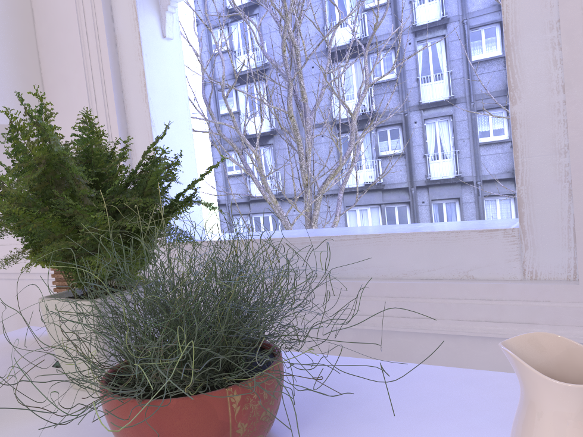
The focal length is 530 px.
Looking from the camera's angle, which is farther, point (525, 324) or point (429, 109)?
point (429, 109)

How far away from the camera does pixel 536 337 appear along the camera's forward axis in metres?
0.54

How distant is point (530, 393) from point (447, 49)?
4.27 m

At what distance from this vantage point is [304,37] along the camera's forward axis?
16.4 ft

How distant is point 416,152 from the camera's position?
180 inches

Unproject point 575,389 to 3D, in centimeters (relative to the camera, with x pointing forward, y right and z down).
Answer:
(45, 24, 15)

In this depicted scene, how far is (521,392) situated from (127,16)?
1.54 meters

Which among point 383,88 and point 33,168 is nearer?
point 33,168

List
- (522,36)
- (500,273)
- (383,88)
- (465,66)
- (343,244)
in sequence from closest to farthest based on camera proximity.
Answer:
1. (522,36)
2. (500,273)
3. (343,244)
4. (465,66)
5. (383,88)

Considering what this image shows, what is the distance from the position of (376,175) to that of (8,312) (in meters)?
3.37

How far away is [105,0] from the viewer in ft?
5.34

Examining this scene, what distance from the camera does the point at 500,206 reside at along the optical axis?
13.9 ft

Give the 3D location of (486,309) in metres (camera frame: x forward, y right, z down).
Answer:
(1.10, 0.41, 0.19)

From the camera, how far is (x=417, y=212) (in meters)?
4.62

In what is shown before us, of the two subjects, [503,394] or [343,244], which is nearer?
[503,394]

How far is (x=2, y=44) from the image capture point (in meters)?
1.71

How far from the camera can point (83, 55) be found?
5.46 feet

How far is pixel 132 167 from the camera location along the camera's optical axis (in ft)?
5.51

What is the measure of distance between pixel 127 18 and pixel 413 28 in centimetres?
337

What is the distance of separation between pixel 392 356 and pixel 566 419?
0.79m

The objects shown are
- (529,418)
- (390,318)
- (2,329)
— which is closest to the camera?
(529,418)

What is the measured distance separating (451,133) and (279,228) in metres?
1.95

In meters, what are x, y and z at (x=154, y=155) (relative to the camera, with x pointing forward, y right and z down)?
(0.93, -0.24, -0.11)
